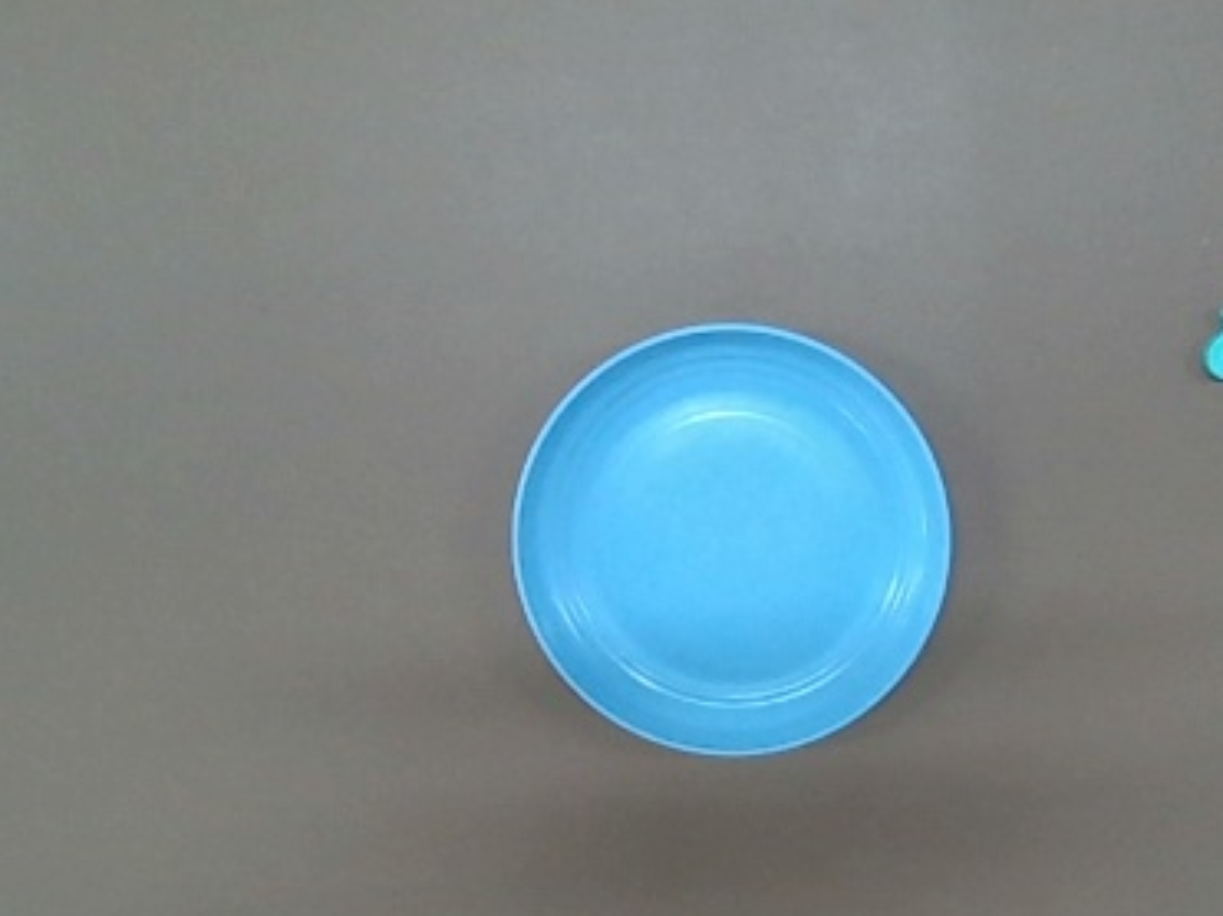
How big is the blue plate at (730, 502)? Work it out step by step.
True size: about 19.6 cm
Opposite edges: (515, 538), (947, 538)
Size in the image = 947 - 515 = 432 px
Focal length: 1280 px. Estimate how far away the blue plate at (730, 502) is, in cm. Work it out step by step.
Distance = focal length * true size / size in the image = 1280 * 19.6 / 432 = 58.1 cm
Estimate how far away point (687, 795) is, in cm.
62.7
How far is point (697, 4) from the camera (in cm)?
56.1
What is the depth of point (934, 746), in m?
0.620
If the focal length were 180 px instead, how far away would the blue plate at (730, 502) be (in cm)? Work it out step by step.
Distance = focal length * true size / size in the image = 180 * 19.6 / 432 = 8.2 cm
